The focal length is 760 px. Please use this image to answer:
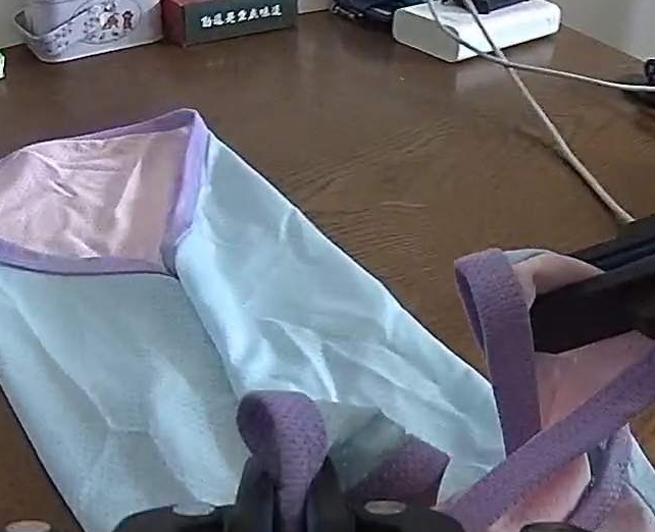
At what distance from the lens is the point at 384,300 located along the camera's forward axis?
0.321 m

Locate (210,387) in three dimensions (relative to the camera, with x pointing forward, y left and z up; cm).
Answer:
(27.6, 4.3, -4.5)

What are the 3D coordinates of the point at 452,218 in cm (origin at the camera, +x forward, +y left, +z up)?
(39.4, -6.5, 2.5)

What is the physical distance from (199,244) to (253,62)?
24.9 cm

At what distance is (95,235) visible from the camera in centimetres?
35.7

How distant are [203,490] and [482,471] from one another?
93 millimetres

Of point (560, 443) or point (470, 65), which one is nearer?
point (560, 443)

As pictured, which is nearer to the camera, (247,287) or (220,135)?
(247,287)

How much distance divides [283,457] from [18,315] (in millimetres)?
220

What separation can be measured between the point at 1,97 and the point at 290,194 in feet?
0.799

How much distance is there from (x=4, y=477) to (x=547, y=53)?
54.2 cm

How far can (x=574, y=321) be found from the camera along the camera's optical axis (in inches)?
7.61

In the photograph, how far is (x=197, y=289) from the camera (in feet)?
1.024

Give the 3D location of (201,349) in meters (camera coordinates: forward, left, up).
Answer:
(0.292, 0.048, -0.032)

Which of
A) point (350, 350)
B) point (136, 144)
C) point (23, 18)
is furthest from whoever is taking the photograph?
point (23, 18)

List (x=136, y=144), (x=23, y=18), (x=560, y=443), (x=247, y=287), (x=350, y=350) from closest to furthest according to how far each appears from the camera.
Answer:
(x=560, y=443), (x=350, y=350), (x=247, y=287), (x=136, y=144), (x=23, y=18)

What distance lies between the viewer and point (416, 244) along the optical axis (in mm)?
374

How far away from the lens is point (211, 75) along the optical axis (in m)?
0.531

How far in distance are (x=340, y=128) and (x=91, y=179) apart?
15.8cm

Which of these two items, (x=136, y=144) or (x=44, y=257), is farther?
(x=136, y=144)

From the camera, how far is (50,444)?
252mm

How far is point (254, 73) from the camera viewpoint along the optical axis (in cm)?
53.9

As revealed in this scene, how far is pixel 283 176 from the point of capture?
41.8 centimetres
